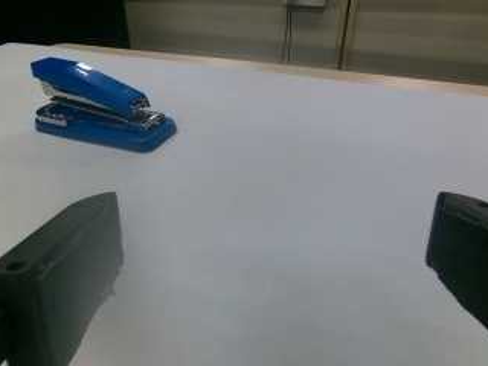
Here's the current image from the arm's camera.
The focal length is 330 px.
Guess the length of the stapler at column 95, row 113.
12.1 centimetres

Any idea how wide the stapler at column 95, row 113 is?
5.9 centimetres

